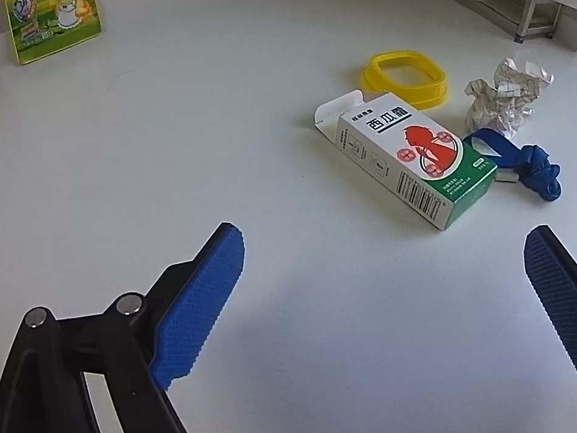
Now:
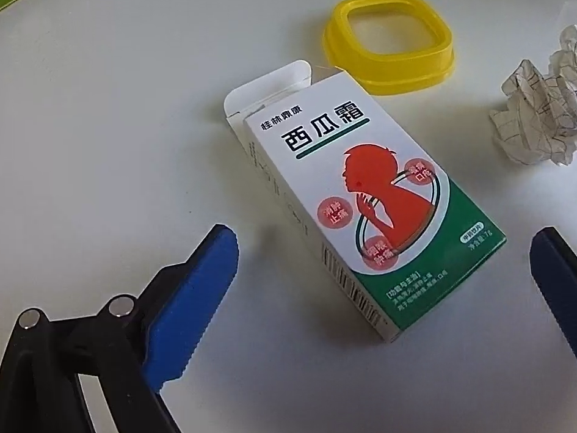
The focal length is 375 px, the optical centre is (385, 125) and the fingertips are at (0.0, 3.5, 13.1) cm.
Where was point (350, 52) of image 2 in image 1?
[386, 84]
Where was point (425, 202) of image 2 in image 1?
[452, 149]
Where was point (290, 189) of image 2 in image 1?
[379, 147]
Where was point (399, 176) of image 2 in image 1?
[434, 139]
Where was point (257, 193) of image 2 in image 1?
[346, 163]
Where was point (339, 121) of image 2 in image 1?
[396, 116]
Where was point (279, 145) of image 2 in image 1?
[366, 127]
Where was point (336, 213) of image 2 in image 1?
[407, 155]
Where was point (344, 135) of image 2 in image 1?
[400, 122]
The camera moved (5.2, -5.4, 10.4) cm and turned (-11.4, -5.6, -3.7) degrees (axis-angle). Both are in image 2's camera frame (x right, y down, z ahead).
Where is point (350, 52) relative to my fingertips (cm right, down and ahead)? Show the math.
Match in image 1: (386, 84)
Lens distortion: small
Corrected for the turn = (386, 84) rotated by (11.4, 5.6, 3.7) degrees = (429, 7)
Parallax in x = 429 - 350 = 79 px
Pixels from centre = 429 - 385 = 44 px
Depth = (focal length * move right - pixels from centre * move ahead) / parallax = (375 * 5.2 - 44 * 10.4) / 79 = (1950 - 457.6) / 79 = 1492.4 / 79 = 18.9 cm
Right of the camera = (x - centre x) * depth / focal length = (350 - 385) * 18.9 / 375 = -1.8 cm
Down from the camera = (y - centre y) * depth / focal length = (52 - 125) * 18.9 / 375 = -3.7 cm
From the fingertips = (right, down, depth) - fingertips = (-1.8, -3.7, 18.9) - (0.0, 3.5, 13.1) = (-1.8, -7.2, 5.8) cm
Is that point where the fingertips would close? no
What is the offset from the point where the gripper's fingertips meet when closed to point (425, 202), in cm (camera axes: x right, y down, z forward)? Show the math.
Match in image 1: (452, 149)
Lens distortion: small
Corrected for the turn = (452, 149) rotated by (11.4, 5.6, 3.7) degrees = (492, 79)
Parallax in y = 79 - 202 = -123 px
Pixels from centre = 79 - 125 = -46 px
Depth = (focal length * move down - pixels from centre * move ahead) / parallax = (375 * (-5.4) - (-46) * 10.4) / (-123) = (-2025 - (-478.4)) / (-123) = -1546.6 / (-123) = 12.6 cm
Right of the camera = (x - centre x) * depth / focal length = (425 - 385) * 12.6 / 375 = 1.3 cm
Down from the camera = (y - centre y) * depth / focal length = (202 - 125) * 12.6 / 375 = 2.6 cm
From the fingertips = (right, down, depth) - fingertips = (1.3, 2.6, 12.6) - (0.0, 3.5, 13.1) = (1.3, -0.9, -0.5) cm
Is that point where the fingertips would close? yes
